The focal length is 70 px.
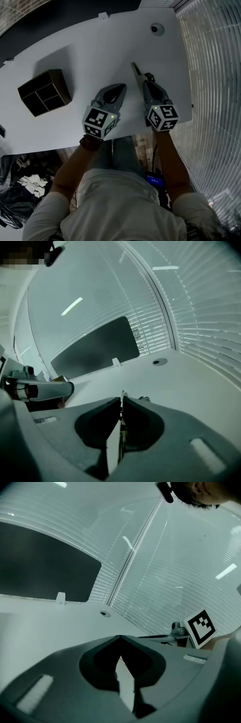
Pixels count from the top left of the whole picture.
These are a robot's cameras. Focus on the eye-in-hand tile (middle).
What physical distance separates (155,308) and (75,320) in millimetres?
516

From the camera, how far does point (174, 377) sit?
0.175 meters

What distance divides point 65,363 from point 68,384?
529 mm

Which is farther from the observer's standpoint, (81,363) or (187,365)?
(81,363)

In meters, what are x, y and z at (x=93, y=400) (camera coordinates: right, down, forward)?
(-0.097, 0.140, 0.225)

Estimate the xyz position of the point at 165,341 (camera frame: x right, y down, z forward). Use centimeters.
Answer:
(26.7, -11.6, 36.9)

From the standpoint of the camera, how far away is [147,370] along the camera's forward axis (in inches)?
10.68

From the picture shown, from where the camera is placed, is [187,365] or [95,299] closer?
[187,365]

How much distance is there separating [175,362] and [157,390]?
0.149 meters

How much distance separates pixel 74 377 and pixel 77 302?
0.570 m

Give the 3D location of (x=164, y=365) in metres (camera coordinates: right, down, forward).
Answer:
(0.172, 0.016, 0.249)

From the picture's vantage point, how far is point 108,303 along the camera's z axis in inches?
13.55

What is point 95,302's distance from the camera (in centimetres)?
34.8

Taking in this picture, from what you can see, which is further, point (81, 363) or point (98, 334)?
point (81, 363)

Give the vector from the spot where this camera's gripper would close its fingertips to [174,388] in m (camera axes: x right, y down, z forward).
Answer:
(0.141, 0.017, 0.040)

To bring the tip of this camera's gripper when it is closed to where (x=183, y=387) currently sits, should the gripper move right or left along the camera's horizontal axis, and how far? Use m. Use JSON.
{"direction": "right", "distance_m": 0.160}

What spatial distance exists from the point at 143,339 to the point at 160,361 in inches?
6.67

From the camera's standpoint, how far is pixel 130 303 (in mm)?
331

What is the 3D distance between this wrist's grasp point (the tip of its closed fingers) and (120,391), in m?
0.127

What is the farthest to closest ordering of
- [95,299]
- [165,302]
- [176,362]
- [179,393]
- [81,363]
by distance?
[81,363] → [95,299] → [165,302] → [176,362] → [179,393]

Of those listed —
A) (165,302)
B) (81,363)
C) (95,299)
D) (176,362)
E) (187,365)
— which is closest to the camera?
(187,365)

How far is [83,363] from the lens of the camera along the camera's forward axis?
461 mm

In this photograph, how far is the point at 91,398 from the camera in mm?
242

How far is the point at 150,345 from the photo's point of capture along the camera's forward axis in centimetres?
39.4

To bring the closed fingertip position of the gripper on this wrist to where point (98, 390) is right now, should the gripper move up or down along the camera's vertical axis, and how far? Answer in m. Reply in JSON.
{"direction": "down", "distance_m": 0.066}

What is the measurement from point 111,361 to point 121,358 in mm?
67

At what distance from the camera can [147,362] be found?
32.7 cm
